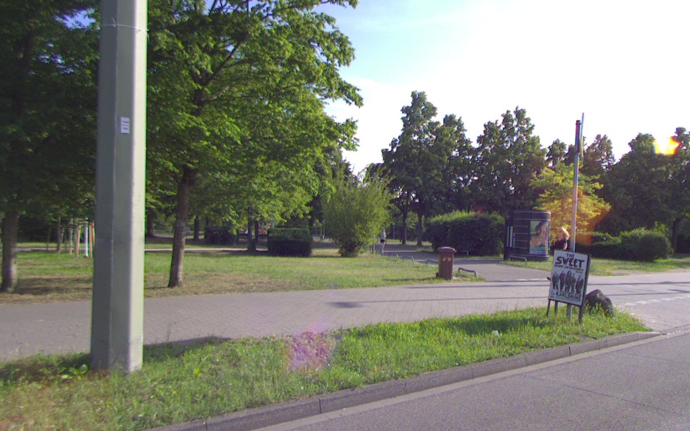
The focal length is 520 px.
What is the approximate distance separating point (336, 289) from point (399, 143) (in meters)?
37.7

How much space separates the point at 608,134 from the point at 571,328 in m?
50.8

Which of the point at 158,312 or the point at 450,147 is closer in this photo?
the point at 158,312

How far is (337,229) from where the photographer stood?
2818 cm

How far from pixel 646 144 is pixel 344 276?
159ft

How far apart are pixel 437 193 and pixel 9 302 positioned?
41.6 meters

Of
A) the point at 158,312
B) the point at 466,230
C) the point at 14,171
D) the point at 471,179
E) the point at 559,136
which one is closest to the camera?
the point at 158,312

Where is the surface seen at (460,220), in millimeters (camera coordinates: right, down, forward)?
(7087, 275, 31694)

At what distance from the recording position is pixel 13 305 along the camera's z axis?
8357mm

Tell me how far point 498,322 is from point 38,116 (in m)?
7.88

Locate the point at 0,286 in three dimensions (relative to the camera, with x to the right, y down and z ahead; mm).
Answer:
(-6201, 1262, 10206)

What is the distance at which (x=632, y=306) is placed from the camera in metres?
10.8

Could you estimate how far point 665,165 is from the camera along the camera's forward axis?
160 feet

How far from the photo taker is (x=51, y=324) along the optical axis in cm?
715

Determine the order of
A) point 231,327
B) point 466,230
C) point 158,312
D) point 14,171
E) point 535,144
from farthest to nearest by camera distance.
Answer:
point 535,144
point 466,230
point 14,171
point 158,312
point 231,327

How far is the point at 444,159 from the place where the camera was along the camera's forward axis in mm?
45647

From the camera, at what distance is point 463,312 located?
894 cm

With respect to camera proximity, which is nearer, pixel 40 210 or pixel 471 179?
pixel 40 210

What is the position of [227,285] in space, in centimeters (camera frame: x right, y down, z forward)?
(-251, 148, 1168)

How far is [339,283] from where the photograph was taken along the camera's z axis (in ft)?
41.3

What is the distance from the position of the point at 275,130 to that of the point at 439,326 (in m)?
6.03

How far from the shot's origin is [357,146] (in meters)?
13.9

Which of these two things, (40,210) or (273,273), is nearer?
(40,210)
